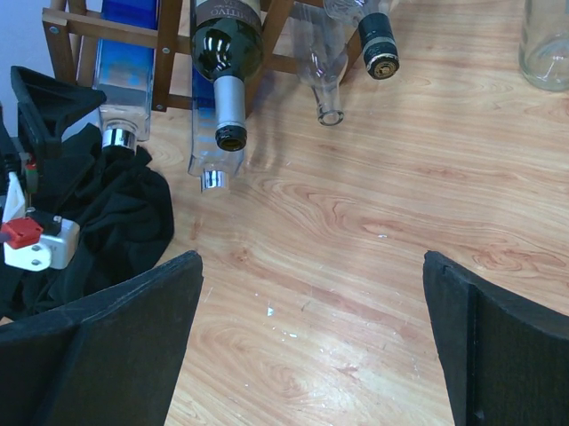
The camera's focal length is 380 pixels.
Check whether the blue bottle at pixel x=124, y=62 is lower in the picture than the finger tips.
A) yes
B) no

B)

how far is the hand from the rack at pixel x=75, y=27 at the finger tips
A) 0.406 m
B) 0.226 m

A)

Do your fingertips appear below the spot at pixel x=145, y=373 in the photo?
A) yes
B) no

B)

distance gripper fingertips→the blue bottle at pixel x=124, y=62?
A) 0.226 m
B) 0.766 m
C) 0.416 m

C)

